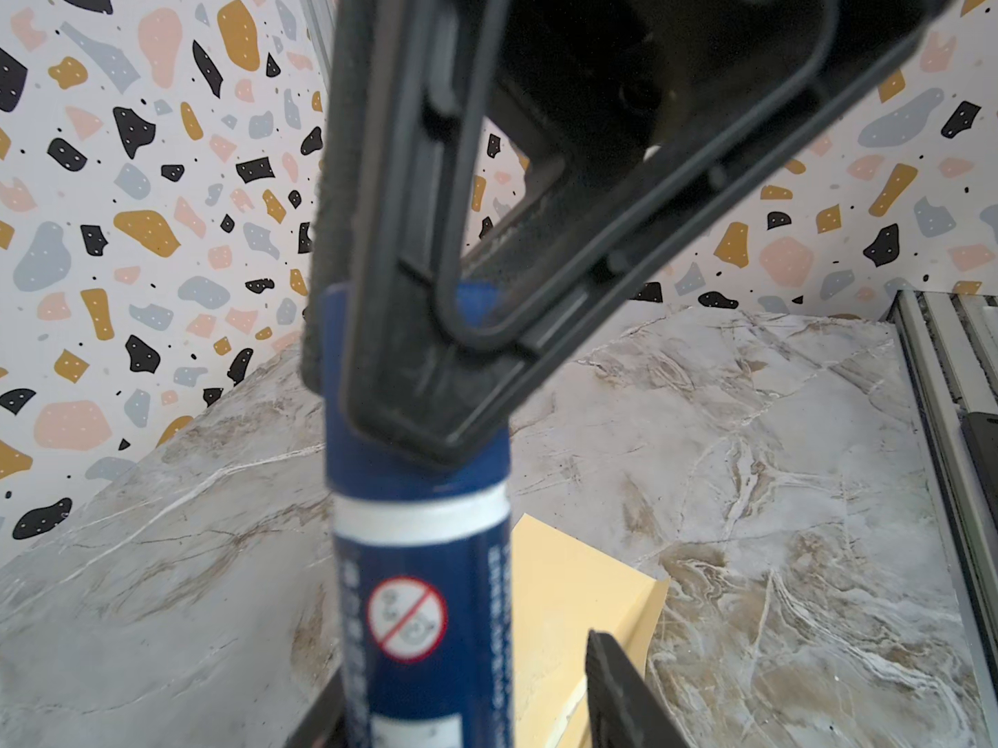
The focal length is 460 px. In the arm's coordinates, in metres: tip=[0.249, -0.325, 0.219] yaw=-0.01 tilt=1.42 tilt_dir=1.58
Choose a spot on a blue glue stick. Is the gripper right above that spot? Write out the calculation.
Blue glue stick: pixel (420, 609)
Spot straight below the gripper: (485, 670)
Gap right in the picture ≈ -0.001 m
Gap up in the picture ≈ -0.015 m (as if seen from straight overhead; perspective puts the point's pixel above the landing spot)
Picture right, in the arm's axes = (cos(yaw), sin(yaw)) = (cos(-0.01), sin(-0.01)) = (1.000, -0.010)
Picture up, in the arm's axes = (-sin(yaw), cos(yaw)) = (0.010, 1.000)
Move = gap right · picture right + gap up · picture up = -0.001 · (1.000, -0.010) + (-0.015) · (0.010, 1.000) = (-0.001, -0.015) m
Goal = tip + move = (0.249, -0.325) + (-0.001, -0.015) = (0.248, -0.340) m
Distance to move = √((-0.001)² + (-0.015)²) = 0.015 m
Lined up (within 0.02 m)? 0.015 < 0.02, so yes
